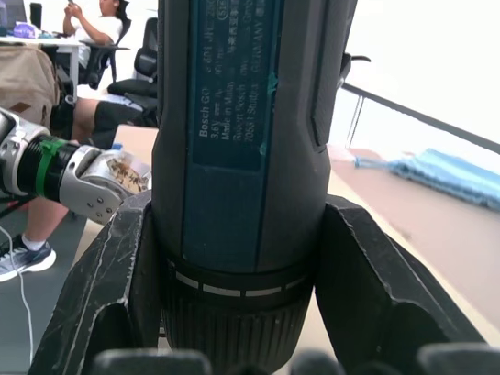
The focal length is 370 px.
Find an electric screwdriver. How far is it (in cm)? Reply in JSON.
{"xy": [253, 13], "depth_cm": 5.9}
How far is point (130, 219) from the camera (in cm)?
7.6
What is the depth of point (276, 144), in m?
0.064
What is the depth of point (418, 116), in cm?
104.7
